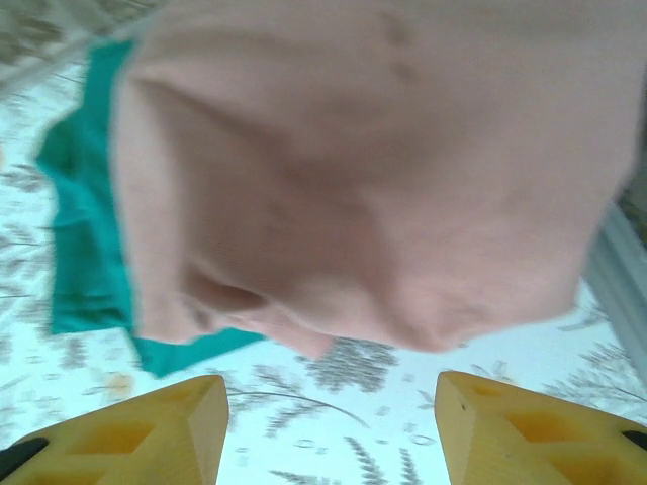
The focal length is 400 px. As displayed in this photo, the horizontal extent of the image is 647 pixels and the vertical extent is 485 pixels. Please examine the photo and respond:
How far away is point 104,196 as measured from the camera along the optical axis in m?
0.202

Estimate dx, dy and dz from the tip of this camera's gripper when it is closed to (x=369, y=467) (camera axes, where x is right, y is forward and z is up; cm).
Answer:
(2.1, 10.5, -7.8)

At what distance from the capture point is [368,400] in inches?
7.99

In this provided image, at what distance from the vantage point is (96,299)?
0.212 meters

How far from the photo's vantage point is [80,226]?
22.0 cm

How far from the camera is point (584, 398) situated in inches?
7.51

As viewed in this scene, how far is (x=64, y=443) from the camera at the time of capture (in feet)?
0.203

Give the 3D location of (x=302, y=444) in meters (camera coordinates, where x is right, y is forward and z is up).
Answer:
(-0.012, 0.204, -0.105)

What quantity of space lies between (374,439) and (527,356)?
0.088 metres

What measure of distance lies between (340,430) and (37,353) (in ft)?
0.595

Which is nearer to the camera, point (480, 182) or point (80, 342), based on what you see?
point (480, 182)

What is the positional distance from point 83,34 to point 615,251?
0.356 meters

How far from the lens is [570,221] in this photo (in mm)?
141

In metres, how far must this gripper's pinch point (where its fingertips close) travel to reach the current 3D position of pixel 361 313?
0.056

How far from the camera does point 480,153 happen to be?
0.139m

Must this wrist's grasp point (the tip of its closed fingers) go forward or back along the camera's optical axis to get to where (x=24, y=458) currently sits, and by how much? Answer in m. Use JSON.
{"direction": "back", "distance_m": 0.035}

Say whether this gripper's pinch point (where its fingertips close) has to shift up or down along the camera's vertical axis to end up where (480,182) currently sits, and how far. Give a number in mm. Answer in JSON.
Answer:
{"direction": "up", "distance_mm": 57}

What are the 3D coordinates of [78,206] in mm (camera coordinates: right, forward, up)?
(-137, 216, 20)

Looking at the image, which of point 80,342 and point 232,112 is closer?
point 232,112

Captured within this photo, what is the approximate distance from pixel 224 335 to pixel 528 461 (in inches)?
6.42

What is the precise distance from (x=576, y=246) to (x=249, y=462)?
0.185m

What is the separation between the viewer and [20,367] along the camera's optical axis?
0.751 ft

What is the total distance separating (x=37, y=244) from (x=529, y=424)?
0.899 ft

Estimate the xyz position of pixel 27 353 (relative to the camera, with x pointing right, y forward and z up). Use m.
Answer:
(-0.176, 0.230, -0.065)

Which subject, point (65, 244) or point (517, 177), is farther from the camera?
point (65, 244)
